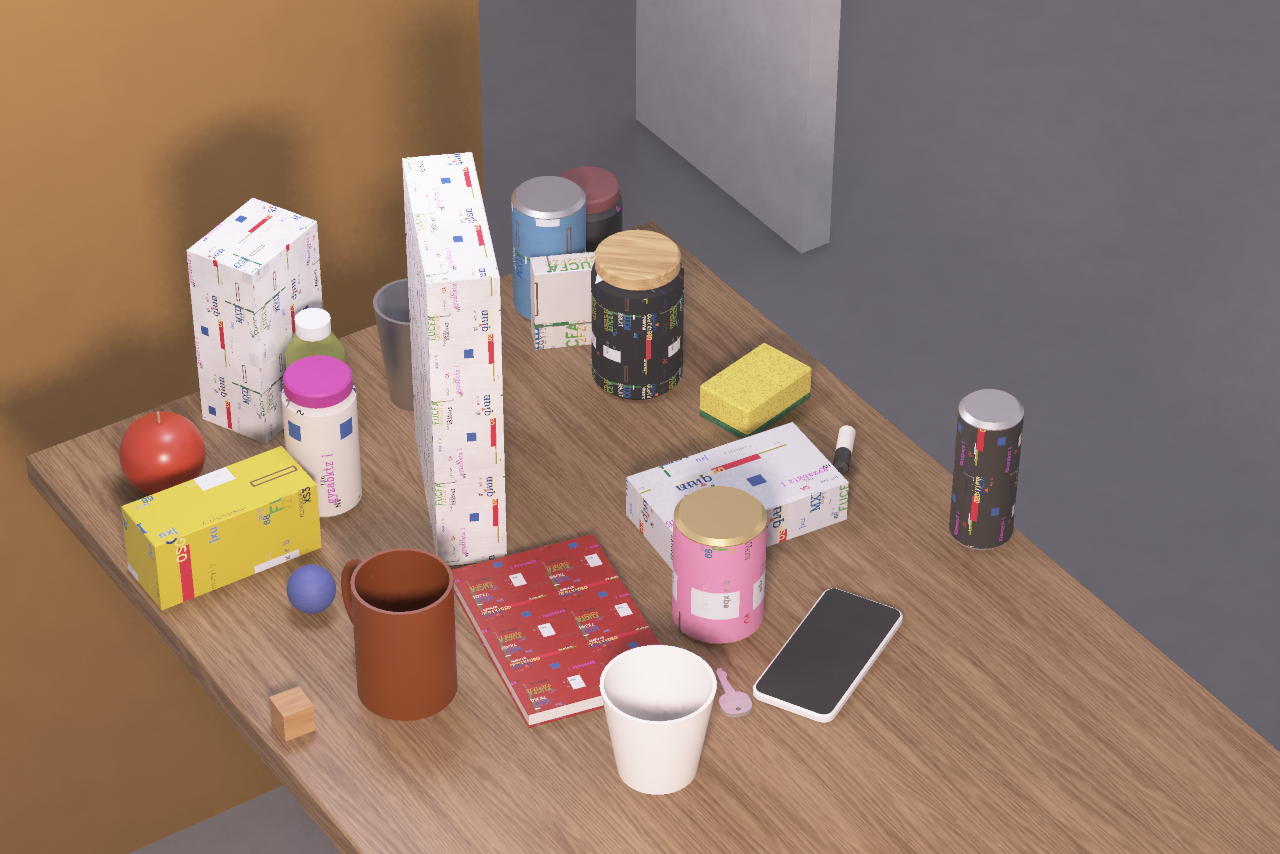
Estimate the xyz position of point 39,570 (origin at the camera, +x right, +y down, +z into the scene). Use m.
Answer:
(-0.608, 0.145, 3.393)

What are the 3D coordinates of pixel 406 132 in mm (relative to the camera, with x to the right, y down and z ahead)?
(-234, -295, 3365)

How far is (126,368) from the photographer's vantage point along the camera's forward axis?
3.318 meters

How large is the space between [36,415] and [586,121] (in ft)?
5.609

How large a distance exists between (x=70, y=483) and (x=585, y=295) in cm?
48.1

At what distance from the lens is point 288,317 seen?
284.7cm

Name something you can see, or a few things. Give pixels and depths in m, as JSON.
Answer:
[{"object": "battery", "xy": [844, 449], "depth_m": 2.860}, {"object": "cube", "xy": [292, 713], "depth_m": 2.580}]

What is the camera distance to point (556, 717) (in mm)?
2614

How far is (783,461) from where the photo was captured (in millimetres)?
2803

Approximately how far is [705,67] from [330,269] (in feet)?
4.395

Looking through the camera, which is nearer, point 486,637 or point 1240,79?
point 486,637

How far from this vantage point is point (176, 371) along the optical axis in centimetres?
335.7

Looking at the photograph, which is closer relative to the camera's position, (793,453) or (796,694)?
(796,694)

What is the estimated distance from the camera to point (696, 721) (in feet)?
8.205

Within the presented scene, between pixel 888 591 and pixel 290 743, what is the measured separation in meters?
0.507

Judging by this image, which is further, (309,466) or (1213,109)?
(1213,109)

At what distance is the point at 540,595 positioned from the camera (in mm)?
2708

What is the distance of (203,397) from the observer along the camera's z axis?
289.4cm
